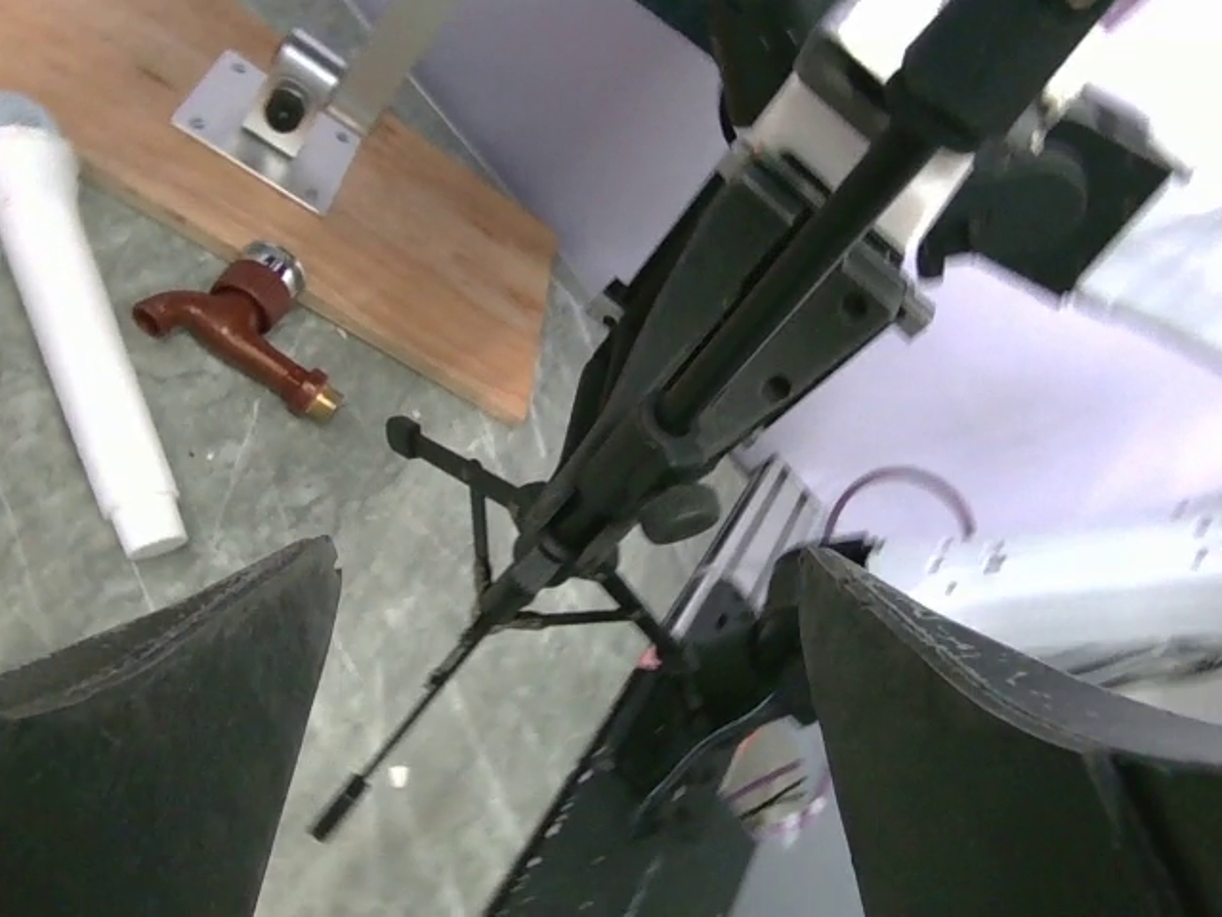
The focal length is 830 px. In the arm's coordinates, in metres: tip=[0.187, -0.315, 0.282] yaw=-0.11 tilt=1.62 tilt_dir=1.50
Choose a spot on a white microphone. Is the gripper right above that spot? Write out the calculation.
White microphone: at (14, 153)
Going straight down, the gripper lands at: (134, 890)
Error right in the image ≈ -0.173 m
Error up in the image ≈ 0.265 m
Image right, in the arm's axes = (cos(yaw), sin(yaw)) = (cos(-0.11), sin(-0.11)) = (0.994, -0.110)
Image up, in the arm's axes = (-sin(yaw), cos(yaw)) = (0.110, 0.994)
Move = error right · image right + error up · image up = -0.173 · (0.994, -0.110) + 0.265 · (0.110, 0.994) = (-0.143, 0.282) m
Goal = tip + move = (0.187, -0.315) + (-0.143, 0.282) = (0.044, -0.033) m
Distance to move = √((-0.143)² + 0.282²) = 0.316 m
Lined up (within 0.02 m)? 0.316 ≥ 0.02, so no
